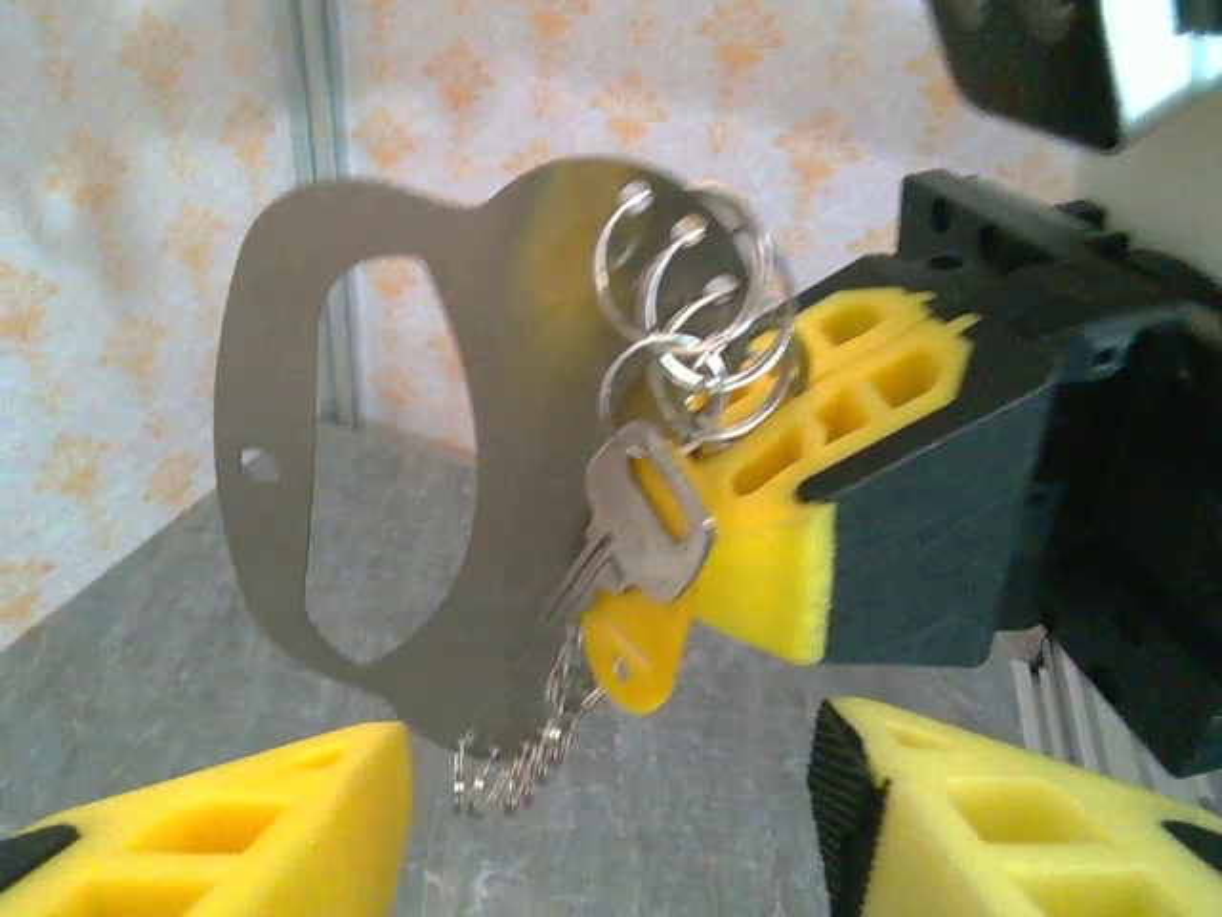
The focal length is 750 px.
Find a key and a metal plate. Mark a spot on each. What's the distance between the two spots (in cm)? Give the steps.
Key: pixel (631, 549), depth ≈ 11.2 cm
Metal plate: pixel (506, 258), depth ≈ 10.5 cm
Difference in the image plane ≈ 4.5 cm
Depth difference = 11.2 - 10.5 = 0.7 cm
Distance = √(difference in the image plane² + depth difference²) = √(4.5² + 0.7²) = 4.6 cm
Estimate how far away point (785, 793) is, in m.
0.502
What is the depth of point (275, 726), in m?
0.493
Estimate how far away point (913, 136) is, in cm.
51.3
